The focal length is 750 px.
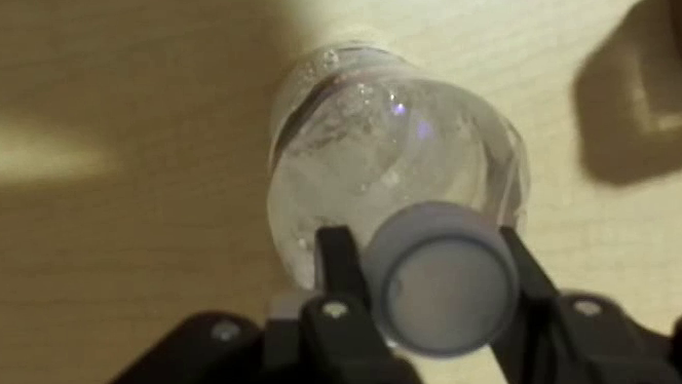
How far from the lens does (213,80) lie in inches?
12.74

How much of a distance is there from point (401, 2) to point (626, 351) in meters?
0.230

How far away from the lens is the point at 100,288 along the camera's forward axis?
1.124 feet

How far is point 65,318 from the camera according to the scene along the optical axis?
1.132ft

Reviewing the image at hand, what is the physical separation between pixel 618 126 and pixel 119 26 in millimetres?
222

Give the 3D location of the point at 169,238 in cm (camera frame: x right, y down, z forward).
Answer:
(-7.9, 2.1, 34.0)

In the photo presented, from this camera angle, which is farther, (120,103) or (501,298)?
(120,103)

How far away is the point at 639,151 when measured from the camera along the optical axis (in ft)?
1.143

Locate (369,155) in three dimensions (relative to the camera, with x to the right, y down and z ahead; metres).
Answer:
(0.007, -0.009, 0.182)

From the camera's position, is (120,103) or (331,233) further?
(120,103)

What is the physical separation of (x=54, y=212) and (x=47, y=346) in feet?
0.221

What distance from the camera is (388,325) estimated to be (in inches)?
5.99

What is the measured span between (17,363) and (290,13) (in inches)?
8.20

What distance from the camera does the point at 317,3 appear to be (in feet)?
1.049

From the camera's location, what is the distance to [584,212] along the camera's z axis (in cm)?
35.3

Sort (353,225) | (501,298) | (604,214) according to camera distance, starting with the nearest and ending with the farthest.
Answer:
(501,298)
(353,225)
(604,214)

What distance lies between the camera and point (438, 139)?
0.180m

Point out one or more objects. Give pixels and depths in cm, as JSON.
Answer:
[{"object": "pale cap", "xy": [445, 301], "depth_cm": 15.2}]
